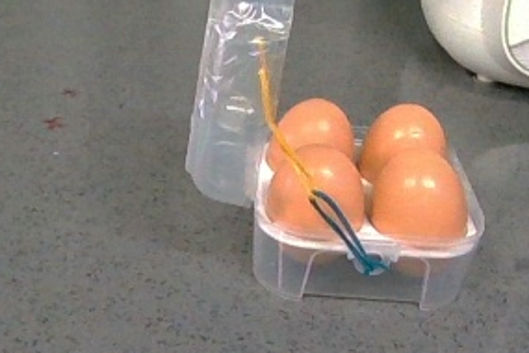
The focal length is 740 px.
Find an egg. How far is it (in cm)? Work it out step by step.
Pixel: (407, 127)
Edge pixels: (363, 151), (438, 123)
Span in pixels = √((438 − 363)² + (151 − 123)²) = 80 px
Actual span ≈ 3.7 cm
Depth = focal length × actual span ÷ span in pixels = 740 × 3.7 ÷ 80 = 34.2 cm
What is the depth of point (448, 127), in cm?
48.8
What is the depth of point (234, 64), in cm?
27.5
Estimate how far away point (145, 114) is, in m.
0.481
